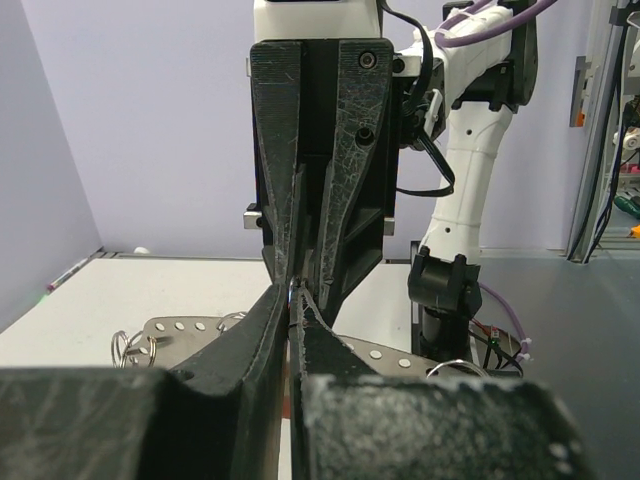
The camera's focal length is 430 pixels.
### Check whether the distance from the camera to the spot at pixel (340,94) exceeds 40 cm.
No.

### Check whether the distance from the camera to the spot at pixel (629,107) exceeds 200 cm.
No.

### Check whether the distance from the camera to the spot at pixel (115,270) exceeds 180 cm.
No.

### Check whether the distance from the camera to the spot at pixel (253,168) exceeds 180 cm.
No.

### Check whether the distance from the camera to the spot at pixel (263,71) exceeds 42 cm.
No.

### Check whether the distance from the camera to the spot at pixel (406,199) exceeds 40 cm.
Yes.

